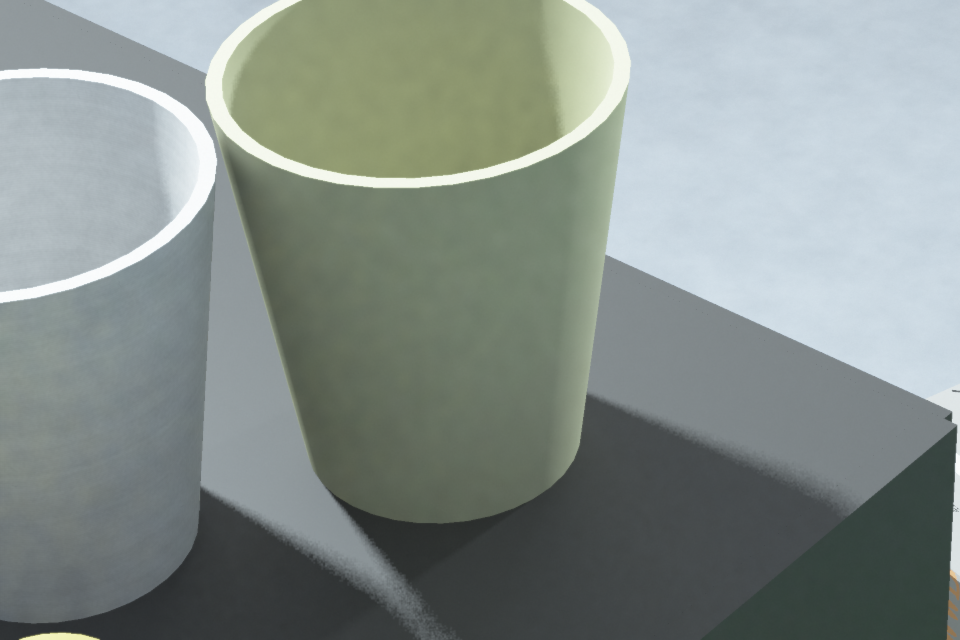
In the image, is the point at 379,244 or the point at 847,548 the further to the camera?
the point at 847,548

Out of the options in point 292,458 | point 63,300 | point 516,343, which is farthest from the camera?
point 292,458

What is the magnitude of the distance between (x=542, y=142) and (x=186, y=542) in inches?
4.10

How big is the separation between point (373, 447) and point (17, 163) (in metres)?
0.087

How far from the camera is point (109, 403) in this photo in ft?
1.796

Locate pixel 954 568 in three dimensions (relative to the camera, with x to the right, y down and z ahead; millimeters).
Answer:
(108, 57, 708)

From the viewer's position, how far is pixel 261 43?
0.589m

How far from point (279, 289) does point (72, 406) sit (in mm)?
50

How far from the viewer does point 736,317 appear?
0.648m

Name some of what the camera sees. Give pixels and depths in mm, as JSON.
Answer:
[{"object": "cup", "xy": [436, 272], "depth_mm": 553}]

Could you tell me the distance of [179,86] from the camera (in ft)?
2.412

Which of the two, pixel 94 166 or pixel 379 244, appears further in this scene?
pixel 94 166

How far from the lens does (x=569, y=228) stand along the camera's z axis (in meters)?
0.561

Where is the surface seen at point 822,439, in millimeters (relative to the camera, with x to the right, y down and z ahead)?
(68, 24, 613)

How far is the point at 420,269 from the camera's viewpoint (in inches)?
21.73

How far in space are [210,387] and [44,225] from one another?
0.193 feet

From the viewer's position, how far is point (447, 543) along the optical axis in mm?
593

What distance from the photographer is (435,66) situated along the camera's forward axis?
0.609 metres
